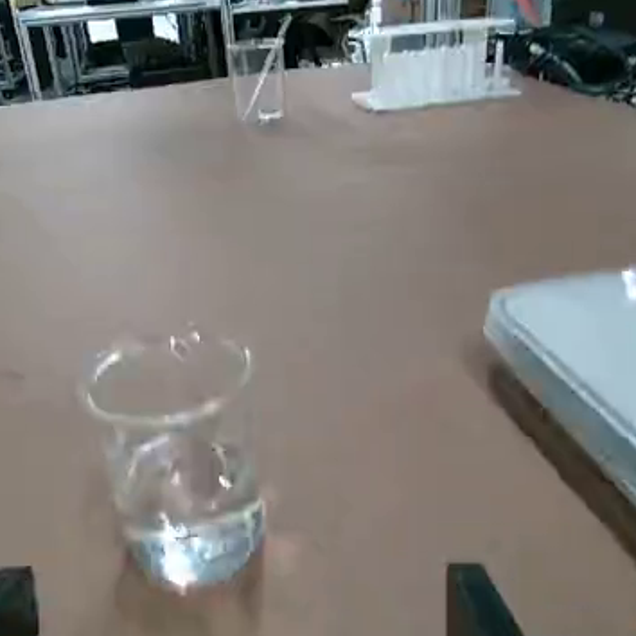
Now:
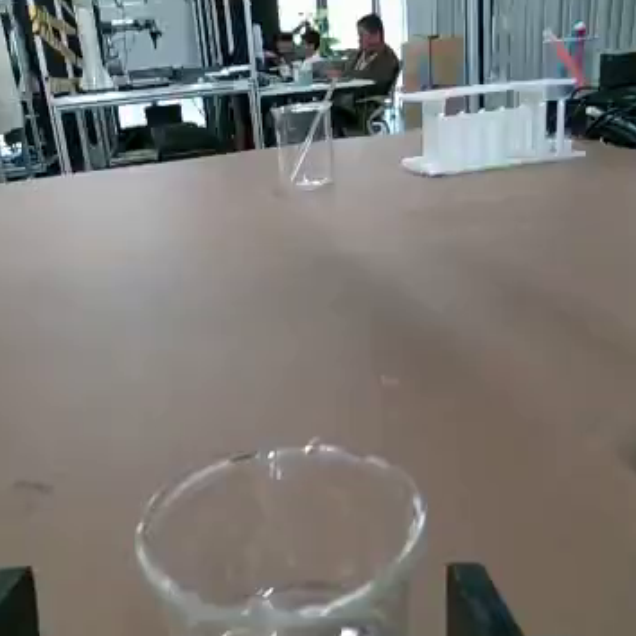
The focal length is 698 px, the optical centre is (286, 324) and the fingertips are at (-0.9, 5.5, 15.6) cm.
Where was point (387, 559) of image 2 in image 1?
[233, 386]
